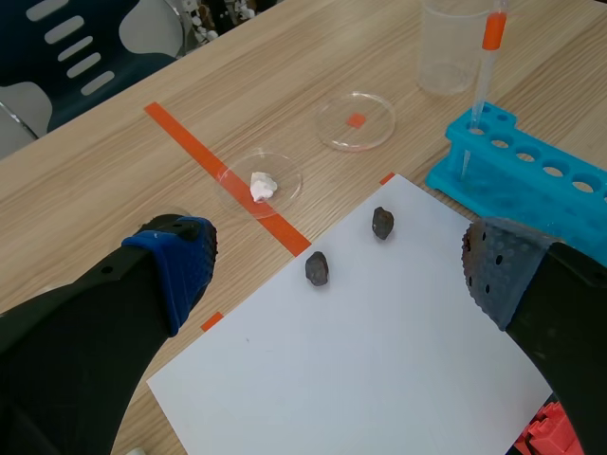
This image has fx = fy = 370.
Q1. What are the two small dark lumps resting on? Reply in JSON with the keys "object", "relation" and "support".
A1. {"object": "two small dark lumps", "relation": "on", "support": "white sheet of paper"}

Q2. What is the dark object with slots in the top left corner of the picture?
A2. It is the back of a dark chair with slots cut through it.

Q3. Depth estimate for the paper near (380, 380), please.
A3. 27.2 cm.

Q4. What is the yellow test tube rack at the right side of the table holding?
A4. The rack is blue, not yellow, and it holds a clear pipette-like tube with an orange band.

Q5. Could you estimate how far the surface at (225, 164) is from the camera?
A5. 41.7 cm.

Q6. Is it the case that the surface at (19, 401) is closer to the camera than the surface at (366, 156)?
A6. Yes.

